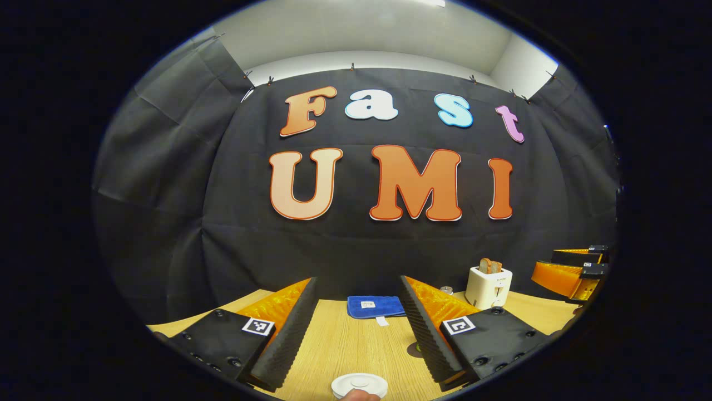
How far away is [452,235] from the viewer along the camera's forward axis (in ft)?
1.961

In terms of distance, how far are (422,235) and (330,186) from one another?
1.315ft

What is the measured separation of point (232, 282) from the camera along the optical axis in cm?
58.3

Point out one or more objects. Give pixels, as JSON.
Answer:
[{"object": "white teacup lid", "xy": [360, 385]}, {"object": "counter", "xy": [345, 345]}]

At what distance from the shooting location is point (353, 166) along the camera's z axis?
66.0 centimetres

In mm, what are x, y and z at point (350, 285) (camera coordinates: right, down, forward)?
(-23, 370, 636)

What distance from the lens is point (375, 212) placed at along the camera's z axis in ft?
2.081

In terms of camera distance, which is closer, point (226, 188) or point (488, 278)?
point (488, 278)

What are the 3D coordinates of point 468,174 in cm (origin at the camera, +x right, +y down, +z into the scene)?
(44.9, -13.5, 60.7)

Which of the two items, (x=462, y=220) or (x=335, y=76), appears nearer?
(x=462, y=220)

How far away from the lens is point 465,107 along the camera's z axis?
0.661 meters

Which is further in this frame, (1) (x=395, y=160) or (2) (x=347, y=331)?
(1) (x=395, y=160)

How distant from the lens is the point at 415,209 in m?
0.615

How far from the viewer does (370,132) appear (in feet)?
2.209

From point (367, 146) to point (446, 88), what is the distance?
2.126ft

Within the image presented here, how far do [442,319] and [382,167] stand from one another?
0.614m

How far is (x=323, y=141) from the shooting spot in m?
0.686

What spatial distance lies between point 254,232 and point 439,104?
3.558 feet
